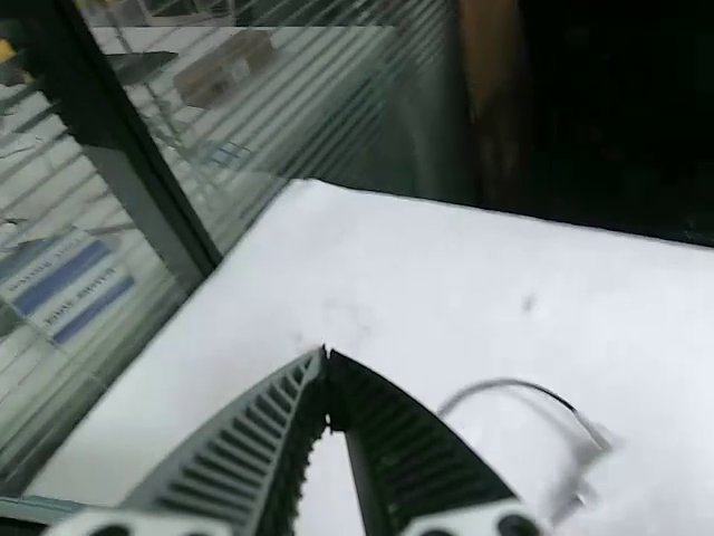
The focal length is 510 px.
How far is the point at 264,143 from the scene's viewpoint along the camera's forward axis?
2.254ft

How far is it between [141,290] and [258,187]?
0.667ft

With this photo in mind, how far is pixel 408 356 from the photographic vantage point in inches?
17.78

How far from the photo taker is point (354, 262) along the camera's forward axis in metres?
0.533

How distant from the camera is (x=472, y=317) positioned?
46.5cm

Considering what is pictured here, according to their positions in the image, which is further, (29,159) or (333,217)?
(333,217)

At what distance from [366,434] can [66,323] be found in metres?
0.507

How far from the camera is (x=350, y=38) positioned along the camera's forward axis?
771 millimetres

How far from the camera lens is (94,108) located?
474 mm

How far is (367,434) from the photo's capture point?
10.3cm

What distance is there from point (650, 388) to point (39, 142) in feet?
1.824

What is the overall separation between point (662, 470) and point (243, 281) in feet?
1.309

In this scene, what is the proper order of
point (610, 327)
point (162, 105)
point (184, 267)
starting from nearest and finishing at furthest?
1. point (610, 327)
2. point (162, 105)
3. point (184, 267)

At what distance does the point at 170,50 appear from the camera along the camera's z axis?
0.539 m

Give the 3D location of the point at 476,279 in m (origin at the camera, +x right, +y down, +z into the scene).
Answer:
(0.127, 0.017, 0.489)

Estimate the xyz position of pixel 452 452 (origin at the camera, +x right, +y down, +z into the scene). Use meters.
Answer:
(0.020, 0.036, 0.095)

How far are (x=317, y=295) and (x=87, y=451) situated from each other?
0.248 meters

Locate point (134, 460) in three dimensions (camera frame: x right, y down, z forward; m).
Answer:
(-0.180, 0.169, 0.434)

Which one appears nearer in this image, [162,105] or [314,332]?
[314,332]

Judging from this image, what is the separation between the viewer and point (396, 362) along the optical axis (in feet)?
1.478

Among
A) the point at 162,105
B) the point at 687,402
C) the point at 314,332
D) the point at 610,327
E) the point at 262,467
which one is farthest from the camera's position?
the point at 162,105

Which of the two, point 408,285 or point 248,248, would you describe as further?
point 248,248

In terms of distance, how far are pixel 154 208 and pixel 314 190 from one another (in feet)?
0.603
